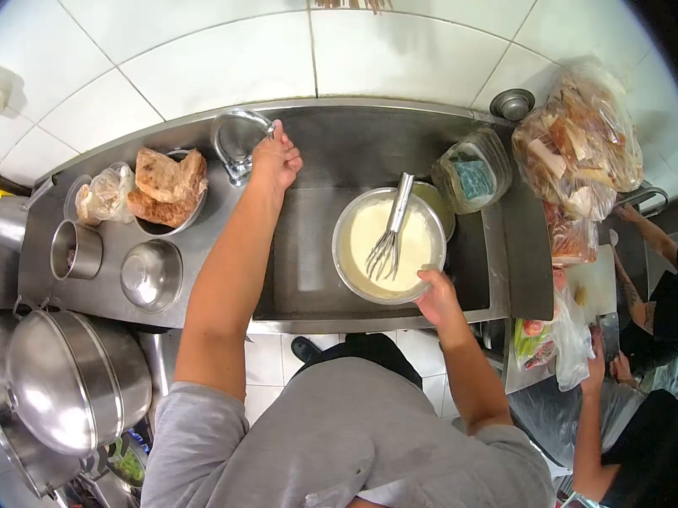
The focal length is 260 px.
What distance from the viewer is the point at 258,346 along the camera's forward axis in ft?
4.00

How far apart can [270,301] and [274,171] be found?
0.44 m

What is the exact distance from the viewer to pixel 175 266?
464mm

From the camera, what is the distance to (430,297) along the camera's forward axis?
41.6 cm

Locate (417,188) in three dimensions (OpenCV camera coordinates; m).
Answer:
(0.211, -0.174, 0.661)

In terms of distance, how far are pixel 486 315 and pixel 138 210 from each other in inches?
29.69

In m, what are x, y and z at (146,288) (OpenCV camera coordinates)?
(-0.383, 0.069, 0.416)

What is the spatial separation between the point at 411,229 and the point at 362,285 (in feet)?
0.45

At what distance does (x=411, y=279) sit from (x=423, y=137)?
0.31 metres

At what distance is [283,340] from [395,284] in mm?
1006

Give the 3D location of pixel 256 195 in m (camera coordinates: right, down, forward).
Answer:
(-0.105, -0.076, 0.317)

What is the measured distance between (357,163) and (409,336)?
3.055 ft

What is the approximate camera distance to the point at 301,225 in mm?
731

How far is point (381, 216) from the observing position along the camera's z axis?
1.513ft

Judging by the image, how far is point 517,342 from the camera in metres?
0.46

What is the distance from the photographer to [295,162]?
38.9 centimetres

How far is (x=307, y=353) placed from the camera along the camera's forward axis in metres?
1.22

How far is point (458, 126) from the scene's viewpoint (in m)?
0.44
